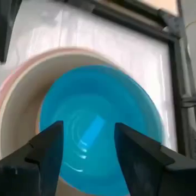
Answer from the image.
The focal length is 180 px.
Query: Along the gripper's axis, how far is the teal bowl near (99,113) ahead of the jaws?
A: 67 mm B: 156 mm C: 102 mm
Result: C: 102 mm
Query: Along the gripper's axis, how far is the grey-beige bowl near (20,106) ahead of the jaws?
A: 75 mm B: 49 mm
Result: A: 75 mm
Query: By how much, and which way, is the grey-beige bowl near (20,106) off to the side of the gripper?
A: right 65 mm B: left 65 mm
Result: B: left 65 mm
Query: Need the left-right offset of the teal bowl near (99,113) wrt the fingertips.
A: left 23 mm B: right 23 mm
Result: B: right 23 mm
